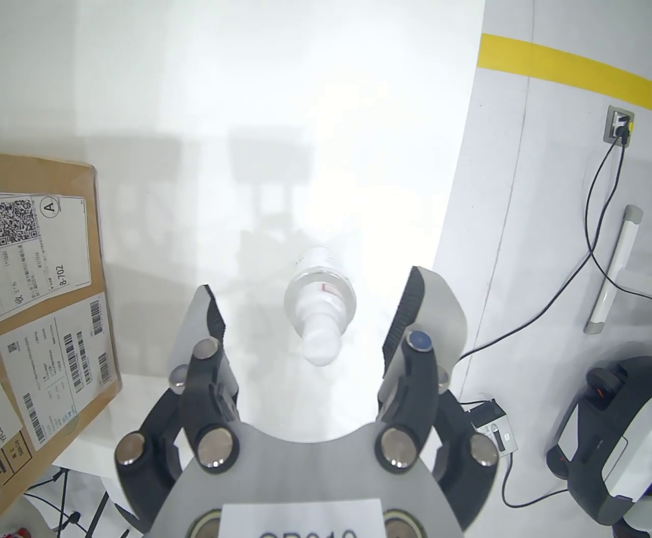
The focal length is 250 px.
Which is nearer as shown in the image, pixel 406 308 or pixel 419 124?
pixel 406 308

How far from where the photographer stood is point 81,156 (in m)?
0.193

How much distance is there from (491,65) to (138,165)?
970 millimetres

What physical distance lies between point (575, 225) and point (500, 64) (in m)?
0.591

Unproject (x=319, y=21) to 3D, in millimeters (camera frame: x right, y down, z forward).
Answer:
(0, -179, 168)

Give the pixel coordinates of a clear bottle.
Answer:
(321, 304)

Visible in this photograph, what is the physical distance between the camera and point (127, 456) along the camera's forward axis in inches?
2.62

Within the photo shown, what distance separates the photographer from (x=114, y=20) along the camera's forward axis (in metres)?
0.165

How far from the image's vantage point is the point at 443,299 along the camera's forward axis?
88 millimetres

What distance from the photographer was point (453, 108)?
0.185m

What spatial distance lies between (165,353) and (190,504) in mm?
237

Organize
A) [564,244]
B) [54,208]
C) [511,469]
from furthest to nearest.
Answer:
1. [511,469]
2. [564,244]
3. [54,208]

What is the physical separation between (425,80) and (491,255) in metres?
0.828

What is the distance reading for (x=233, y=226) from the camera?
8.27 inches

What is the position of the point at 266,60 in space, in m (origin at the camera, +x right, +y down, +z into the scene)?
(-0.039, -0.153, 0.176)

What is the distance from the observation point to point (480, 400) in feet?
3.161

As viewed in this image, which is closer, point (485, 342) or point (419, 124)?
point (419, 124)

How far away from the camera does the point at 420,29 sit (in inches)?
6.67
